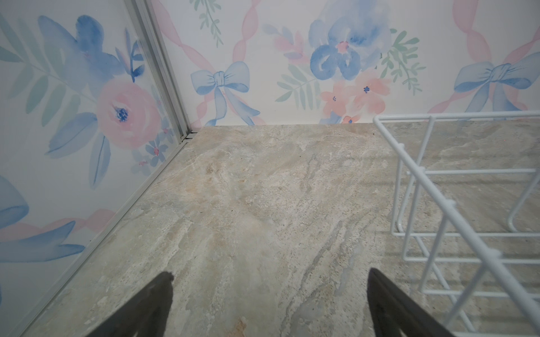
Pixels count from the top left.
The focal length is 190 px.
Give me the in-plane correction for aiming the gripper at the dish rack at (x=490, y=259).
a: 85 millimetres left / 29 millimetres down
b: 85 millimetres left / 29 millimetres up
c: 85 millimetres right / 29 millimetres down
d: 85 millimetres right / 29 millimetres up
d
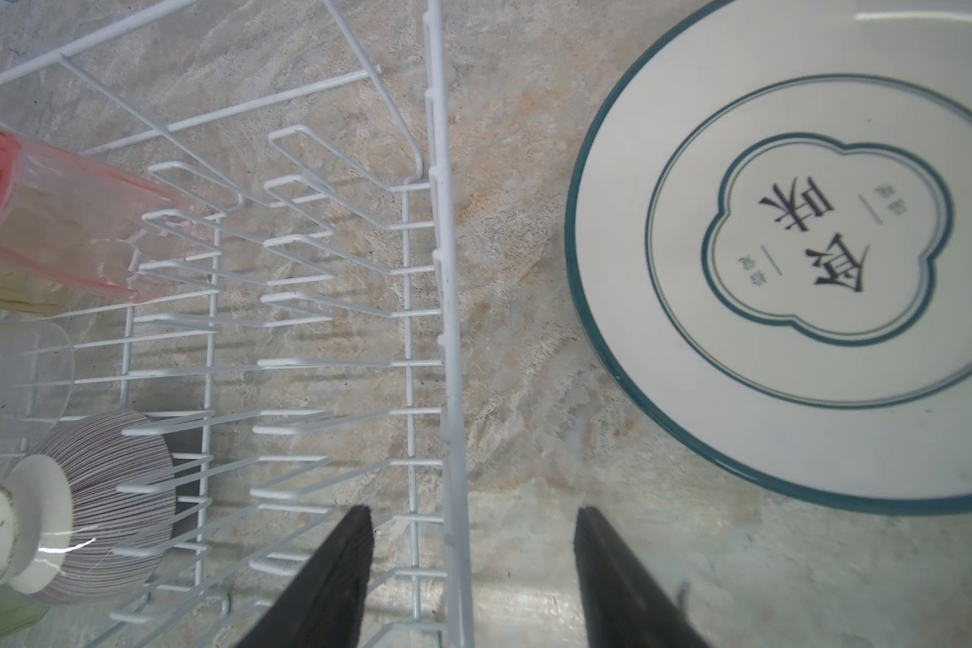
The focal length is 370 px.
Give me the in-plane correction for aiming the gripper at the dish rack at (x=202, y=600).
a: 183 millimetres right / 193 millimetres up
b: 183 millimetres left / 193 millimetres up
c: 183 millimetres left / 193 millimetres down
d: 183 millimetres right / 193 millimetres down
c
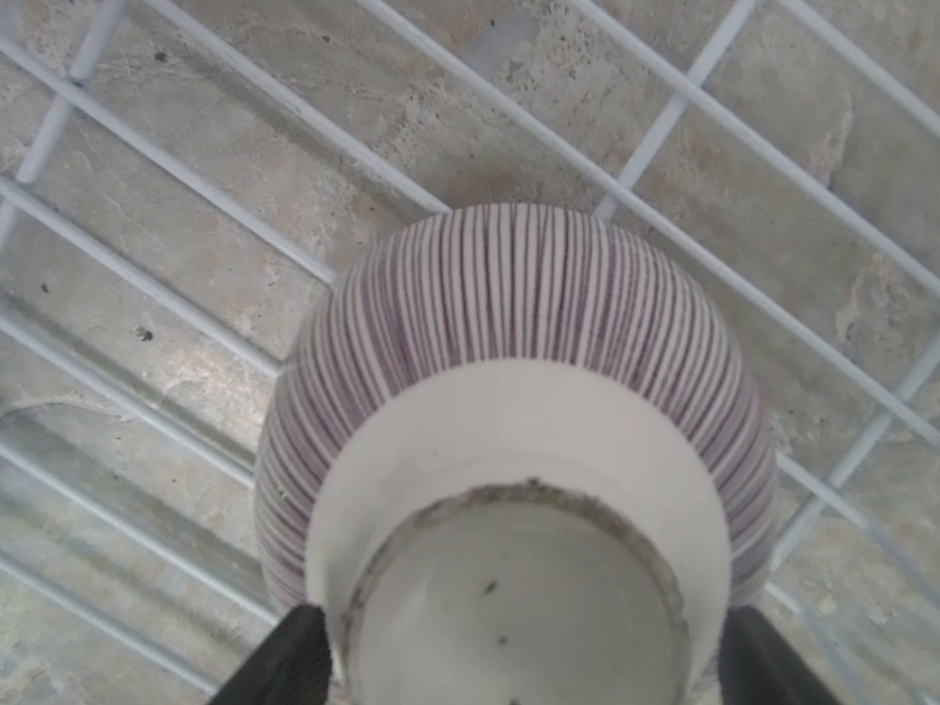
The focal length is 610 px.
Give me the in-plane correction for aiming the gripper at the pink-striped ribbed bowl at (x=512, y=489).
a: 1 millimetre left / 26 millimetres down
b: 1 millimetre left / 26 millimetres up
b
